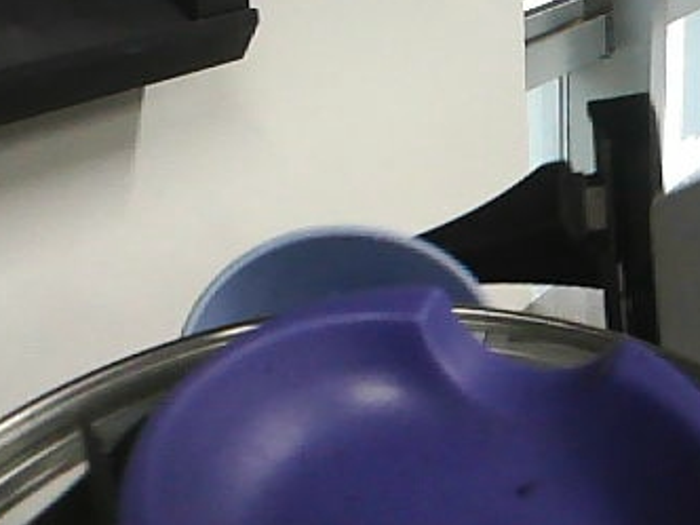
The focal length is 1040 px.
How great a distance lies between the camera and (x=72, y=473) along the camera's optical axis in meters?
0.171

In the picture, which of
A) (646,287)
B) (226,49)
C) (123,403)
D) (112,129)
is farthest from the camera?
(112,129)

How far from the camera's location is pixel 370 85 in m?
0.657

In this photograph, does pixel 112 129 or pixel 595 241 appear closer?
pixel 595 241

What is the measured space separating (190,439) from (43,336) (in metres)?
0.426

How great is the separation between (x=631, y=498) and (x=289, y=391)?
0.108 ft

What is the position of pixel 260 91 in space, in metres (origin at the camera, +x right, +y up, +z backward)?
(-0.050, 0.095, -0.582)

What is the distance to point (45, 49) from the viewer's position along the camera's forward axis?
400 millimetres

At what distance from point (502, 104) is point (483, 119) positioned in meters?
0.029

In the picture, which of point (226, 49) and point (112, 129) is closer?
point (226, 49)

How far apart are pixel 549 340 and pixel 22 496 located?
3.47 inches

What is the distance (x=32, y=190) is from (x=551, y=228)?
0.283m

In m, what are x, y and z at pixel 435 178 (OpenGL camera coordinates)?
(0.061, 0.061, -0.744)

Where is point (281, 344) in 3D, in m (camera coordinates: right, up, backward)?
(-0.006, -0.008, -0.101)

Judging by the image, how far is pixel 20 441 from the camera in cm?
16.8

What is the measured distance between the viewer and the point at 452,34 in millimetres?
718

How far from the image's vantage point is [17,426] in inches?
6.64

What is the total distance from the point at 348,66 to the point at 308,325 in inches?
21.66

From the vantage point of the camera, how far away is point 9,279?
18.85 inches

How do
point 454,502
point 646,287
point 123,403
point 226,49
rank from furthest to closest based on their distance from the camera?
1. point 226,49
2. point 646,287
3. point 123,403
4. point 454,502

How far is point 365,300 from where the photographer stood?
4.12 inches

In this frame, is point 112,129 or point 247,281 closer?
point 247,281

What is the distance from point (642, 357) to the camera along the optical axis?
3.74 inches
